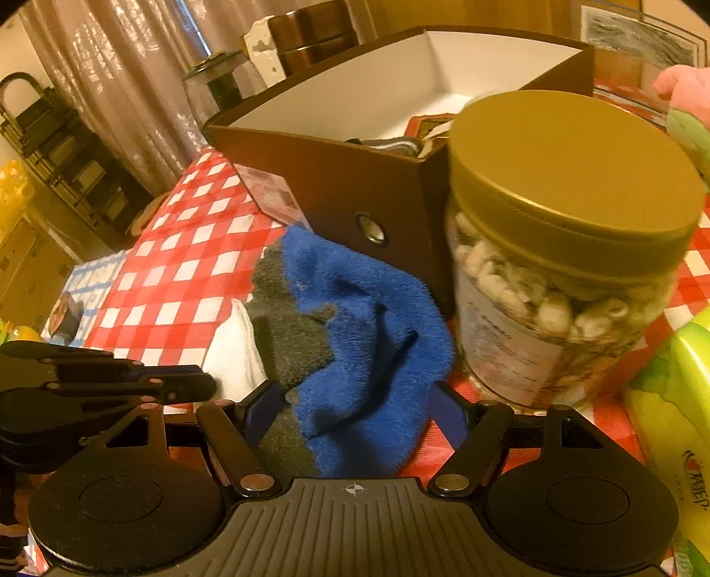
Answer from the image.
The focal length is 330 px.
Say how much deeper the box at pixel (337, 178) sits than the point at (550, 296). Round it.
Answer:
8 centimetres
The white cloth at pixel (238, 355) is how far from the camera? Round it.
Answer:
20 centimetres
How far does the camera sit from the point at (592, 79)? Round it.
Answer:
23 centimetres
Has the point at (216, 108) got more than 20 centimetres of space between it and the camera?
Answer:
yes
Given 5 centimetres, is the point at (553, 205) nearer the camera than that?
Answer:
no
